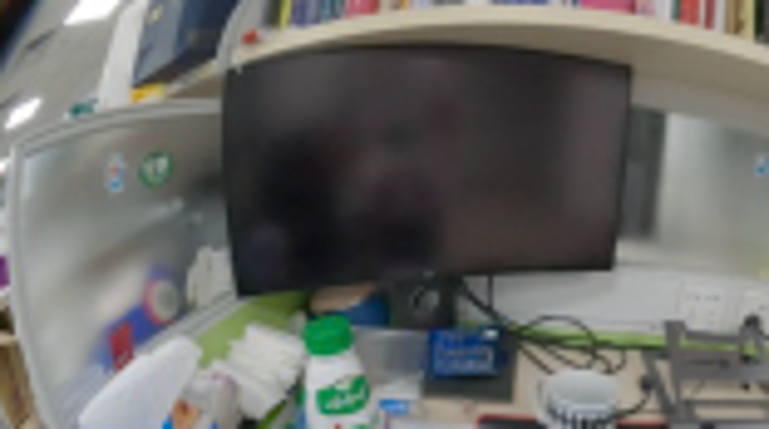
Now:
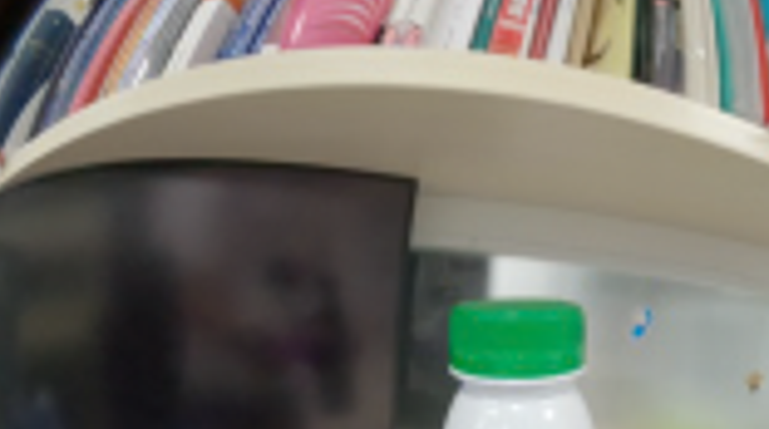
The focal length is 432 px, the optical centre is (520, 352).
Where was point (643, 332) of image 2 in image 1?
[764, 171]
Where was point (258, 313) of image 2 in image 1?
[541, 135]
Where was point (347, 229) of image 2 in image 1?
[593, 91]
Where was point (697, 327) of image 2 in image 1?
out of view
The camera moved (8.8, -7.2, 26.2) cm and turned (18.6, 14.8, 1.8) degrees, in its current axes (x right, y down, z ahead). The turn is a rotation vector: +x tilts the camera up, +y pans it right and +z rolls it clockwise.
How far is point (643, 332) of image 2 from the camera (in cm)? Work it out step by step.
In image 1: (764, 171)
Lens distortion: too large to triangulate
Depth by eye ≈ 47.9 cm
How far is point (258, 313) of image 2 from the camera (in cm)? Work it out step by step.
In image 1: (541, 135)
Lens distortion: too large to triangulate
Depth by eye ≈ 29.3 cm
